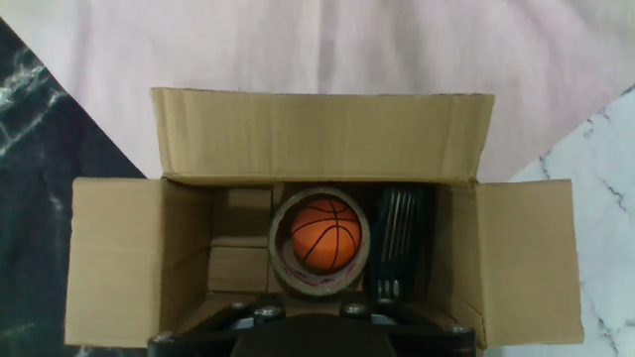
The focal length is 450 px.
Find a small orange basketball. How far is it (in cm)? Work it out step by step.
Location: (324, 234)
Opposite edges: (299, 261), (351, 209)
Apparent span = √((351 - 299)² + (261 - 209)²) = 74 px
Physical span ≈ 6.2 cm
Distance from the camera = focal length × physical span / apparent span = 450 × 6.2 / 74 = 37.7 cm
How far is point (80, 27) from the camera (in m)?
0.426
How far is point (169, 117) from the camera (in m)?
0.267
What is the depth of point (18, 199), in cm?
41.8
